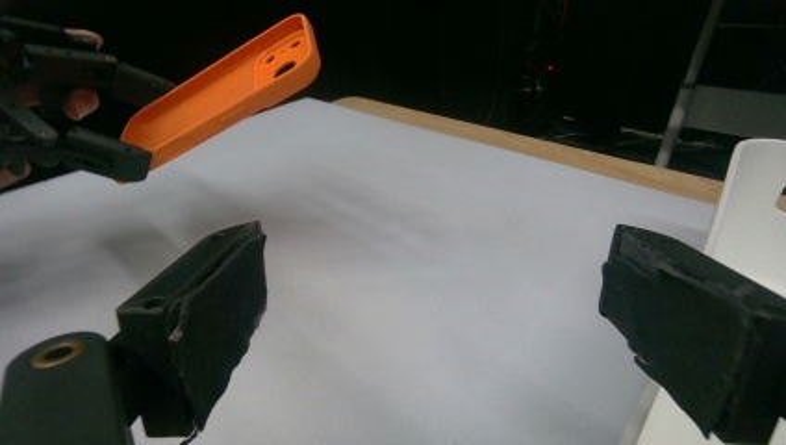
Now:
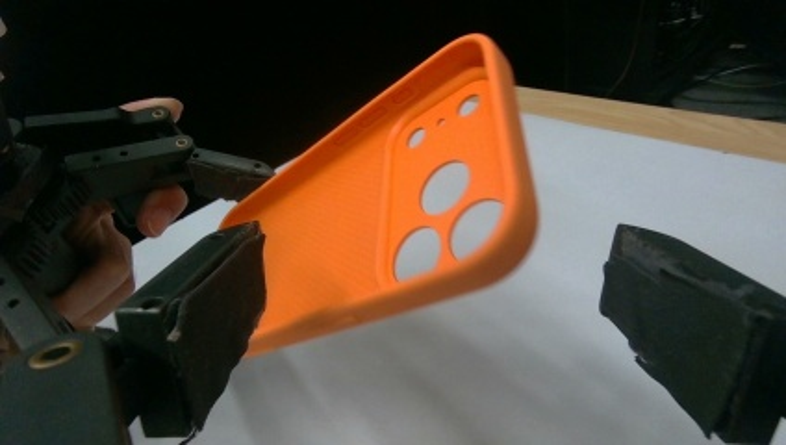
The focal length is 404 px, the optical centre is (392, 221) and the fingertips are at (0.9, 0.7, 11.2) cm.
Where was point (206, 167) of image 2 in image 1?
[129, 75]
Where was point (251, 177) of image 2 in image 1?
[161, 85]
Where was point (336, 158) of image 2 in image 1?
[221, 76]
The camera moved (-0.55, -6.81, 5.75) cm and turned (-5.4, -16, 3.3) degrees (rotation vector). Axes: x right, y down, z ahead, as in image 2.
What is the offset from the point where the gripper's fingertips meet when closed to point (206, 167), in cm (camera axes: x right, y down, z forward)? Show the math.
Same point in image 1: (129, 75)
Lens distortion: small
With the camera's turn undone = (129, 75) rotated by (5.4, 16, -3.3) degrees = (254, 63)
Shift in y = 63 - 167 = -104 px
Pixels from centre = 63 - 221 = -158 px
Depth = (focal length × move down - pixels from centre × move ahead) / shift = (404 × (-6.81) - (-158) × 5.75) / (-104) = (-2751.24 - (-908.5)) / (-104) = -1842.74 / (-104) = 17.7 cm
Right of the camera = (x - centre x) × depth / focal length = (206 - 392) × 17.7 / 404 = -8.1 cm
Down from the camera = (y - centre y) × depth / focal length = (167 - 221) × 17.7 / 404 = -2.4 cm
Offset = (right, down, depth) - fingertips = (-8.1, -2.4, 17.7) - (0.9, 0.7, 11.2) = (-9.0, -3.1, 6.5) cm
Would the fingertips close on that exact spot? no
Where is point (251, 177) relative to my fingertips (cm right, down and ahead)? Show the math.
Same point in image 1: (161, 85)
Lens distortion: small
With the camera's turn undone = (161, 85) rotated by (5.4, 16, -3.3) degrees = (281, 68)
Shift in y = 68 - 177 = -109 px
Pixels from centre = 68 - 221 = -153 px
Depth = (focal length × move down - pixels from centre × move ahead) / shift = (404 × (-6.81) - (-153) × 5.75) / (-109) = (-2751.24 - (-879.75)) / (-109) = -1871.49 / (-109) = 17.2 cm
Right of the camera = (x - centre x) × depth / focal length = (251 - 392) × 17.2 / 404 = -6.0 cm
Down from the camera = (y - centre y) × depth / focal length = (177 - 221) × 17.2 / 404 = -1.9 cm
Offset = (right, down, depth) - fingertips = (-6.0, -1.9, 17.2) - (0.9, 0.7, 11.2) = (-6.9, -2.6, 6.0) cm
Would the fingertips close on that exact spot? no
